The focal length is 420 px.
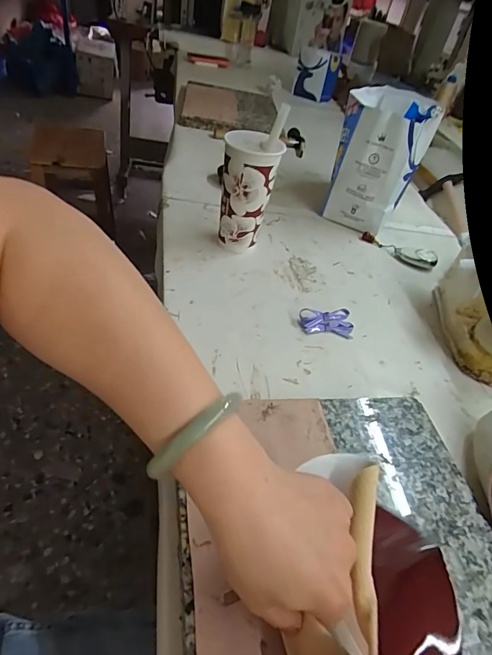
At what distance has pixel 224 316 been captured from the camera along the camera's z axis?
566 mm

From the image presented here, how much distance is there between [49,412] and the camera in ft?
3.915

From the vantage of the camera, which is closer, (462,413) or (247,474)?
(247,474)

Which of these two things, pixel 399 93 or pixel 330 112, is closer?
pixel 399 93

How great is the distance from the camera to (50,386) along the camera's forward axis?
1.256 m

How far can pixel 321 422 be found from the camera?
0.428 metres

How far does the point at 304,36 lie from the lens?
1.931m

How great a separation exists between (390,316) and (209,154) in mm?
575

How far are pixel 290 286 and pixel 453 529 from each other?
0.384 metres

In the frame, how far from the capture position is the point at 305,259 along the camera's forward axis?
2.304 feet

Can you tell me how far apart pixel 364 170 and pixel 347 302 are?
26.8 cm

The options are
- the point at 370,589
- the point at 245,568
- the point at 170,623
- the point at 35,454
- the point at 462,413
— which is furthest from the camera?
the point at 35,454

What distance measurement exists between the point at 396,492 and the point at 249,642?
183mm

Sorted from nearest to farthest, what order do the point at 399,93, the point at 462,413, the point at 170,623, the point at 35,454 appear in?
the point at 170,623 < the point at 462,413 < the point at 399,93 < the point at 35,454

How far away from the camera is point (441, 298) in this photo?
66.4cm

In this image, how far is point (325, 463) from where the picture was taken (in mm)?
315

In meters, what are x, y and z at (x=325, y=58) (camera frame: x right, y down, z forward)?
(0.290, -0.981, 1.517)

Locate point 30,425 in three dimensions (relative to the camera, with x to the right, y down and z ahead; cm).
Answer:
(-60.3, 27.5, 116.3)

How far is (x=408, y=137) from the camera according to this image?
688 millimetres

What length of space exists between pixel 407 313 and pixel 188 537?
1.566 feet

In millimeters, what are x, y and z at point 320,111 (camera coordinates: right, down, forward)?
(286, -834, 1605)

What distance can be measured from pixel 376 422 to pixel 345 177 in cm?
49.4

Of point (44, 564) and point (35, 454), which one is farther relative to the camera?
point (35, 454)
